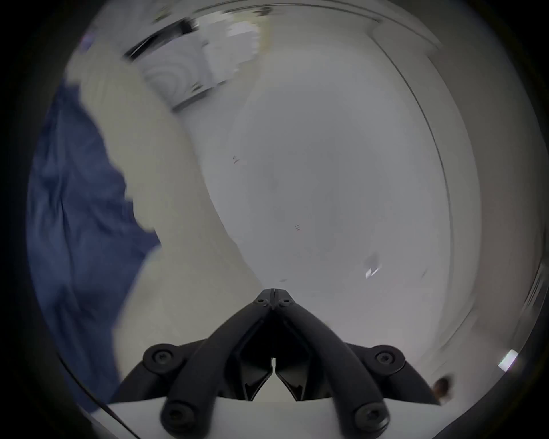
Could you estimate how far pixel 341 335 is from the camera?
4.620 ft

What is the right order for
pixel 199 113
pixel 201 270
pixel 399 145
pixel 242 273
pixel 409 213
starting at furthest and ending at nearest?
pixel 409 213
pixel 399 145
pixel 199 113
pixel 242 273
pixel 201 270

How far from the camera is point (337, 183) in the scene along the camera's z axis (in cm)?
117.4

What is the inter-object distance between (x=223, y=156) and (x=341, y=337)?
7.012ft

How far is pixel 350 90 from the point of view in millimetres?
1052

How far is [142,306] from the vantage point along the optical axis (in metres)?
0.210

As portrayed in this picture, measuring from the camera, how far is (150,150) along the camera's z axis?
0.421m

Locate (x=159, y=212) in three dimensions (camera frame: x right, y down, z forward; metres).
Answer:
(-0.334, -0.021, 0.395)

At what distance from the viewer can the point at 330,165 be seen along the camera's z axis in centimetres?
114.9

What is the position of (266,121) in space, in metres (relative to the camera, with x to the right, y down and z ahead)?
(-0.065, -0.733, 1.064)

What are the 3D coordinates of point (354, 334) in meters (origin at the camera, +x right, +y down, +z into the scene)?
(0.915, 1.322, 1.429)

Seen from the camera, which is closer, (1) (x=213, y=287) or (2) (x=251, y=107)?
(1) (x=213, y=287)

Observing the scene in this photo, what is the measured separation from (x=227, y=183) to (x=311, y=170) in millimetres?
622

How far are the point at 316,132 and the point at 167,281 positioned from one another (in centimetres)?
127.4

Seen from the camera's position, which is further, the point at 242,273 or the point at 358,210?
the point at 358,210

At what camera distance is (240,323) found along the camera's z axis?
68mm

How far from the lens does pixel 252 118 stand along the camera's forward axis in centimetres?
105.2

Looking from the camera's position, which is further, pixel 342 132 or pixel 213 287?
pixel 342 132

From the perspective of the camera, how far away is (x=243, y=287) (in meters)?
0.793

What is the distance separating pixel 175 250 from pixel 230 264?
1.387 ft

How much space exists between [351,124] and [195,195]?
129.0 cm

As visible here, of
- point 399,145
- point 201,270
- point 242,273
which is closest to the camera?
point 201,270

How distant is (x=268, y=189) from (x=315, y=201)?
14.08 inches
